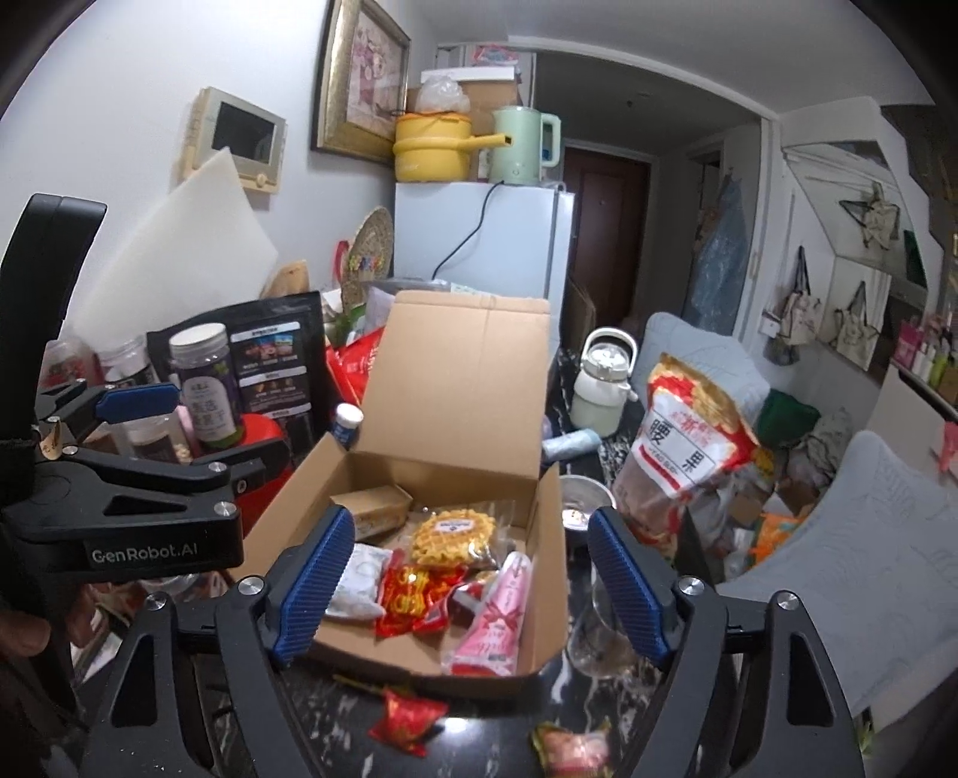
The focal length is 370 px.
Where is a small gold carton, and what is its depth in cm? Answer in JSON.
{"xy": [375, 509], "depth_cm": 38.7}
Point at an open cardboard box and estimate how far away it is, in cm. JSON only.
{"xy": [551, 538], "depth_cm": 31.7}
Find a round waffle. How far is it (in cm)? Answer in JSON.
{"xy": [454, 535], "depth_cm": 36.3}
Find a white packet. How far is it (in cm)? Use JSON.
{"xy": [358, 577], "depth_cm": 32.7}
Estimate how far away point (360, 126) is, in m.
0.674
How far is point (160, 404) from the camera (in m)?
0.158
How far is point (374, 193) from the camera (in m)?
0.952
